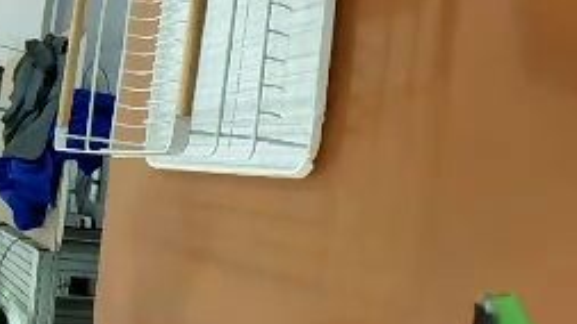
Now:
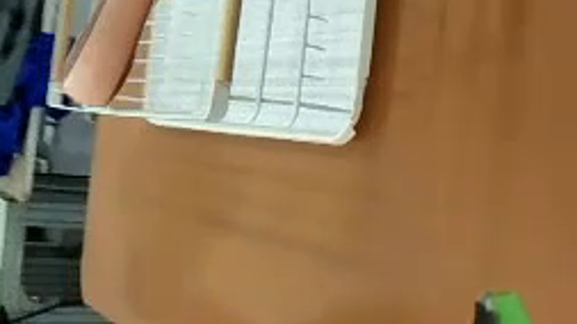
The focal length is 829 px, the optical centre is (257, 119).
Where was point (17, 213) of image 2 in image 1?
[49, 262]
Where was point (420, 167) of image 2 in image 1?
[367, 196]
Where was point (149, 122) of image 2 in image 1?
[148, 164]
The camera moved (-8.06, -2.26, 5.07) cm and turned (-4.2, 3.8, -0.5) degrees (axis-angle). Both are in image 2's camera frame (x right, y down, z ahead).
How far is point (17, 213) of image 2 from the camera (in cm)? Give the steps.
Same point in image 1: (49, 262)
Lens distortion: too large to triangulate
Depth ≈ 202.4 cm
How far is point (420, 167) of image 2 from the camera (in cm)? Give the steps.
Same point in image 1: (367, 196)
Lens distortion: small
With the camera's turn undone = (367, 196) rotated by (4.2, -3.8, 0.5) degrees = (311, 135)
Shift in x = 311 − 420 = -109 px
Pixels from centre = 311 − 257 = 54 px
Depth = (focal length × move right − pixels from centre × move ahead) ÷ shift = (829 × (-8.06) − 54 × 5.07) ÷ (-109) = (-6681.74 − 273.78) ÷ (-109) = -6955.52 ÷ (-109) = 63.8 cm
